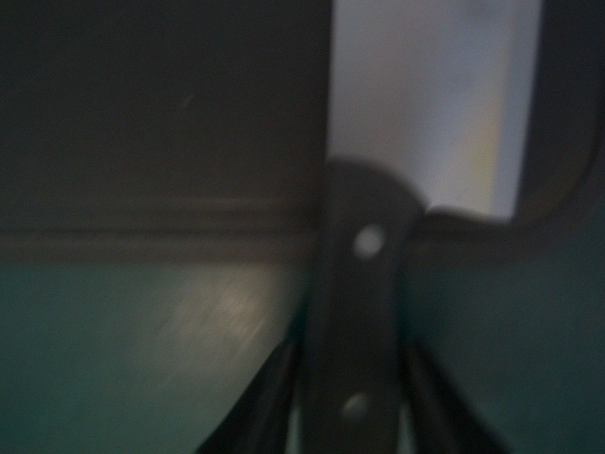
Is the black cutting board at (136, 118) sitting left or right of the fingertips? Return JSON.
{"value": "left"}

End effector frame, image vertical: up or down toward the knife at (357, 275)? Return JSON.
{"value": "up"}

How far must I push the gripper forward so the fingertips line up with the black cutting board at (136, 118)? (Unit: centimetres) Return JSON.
{"value_cm": 2.7}

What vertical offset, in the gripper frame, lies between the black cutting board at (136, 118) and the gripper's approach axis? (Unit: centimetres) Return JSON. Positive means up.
{"up_cm": 7.9}

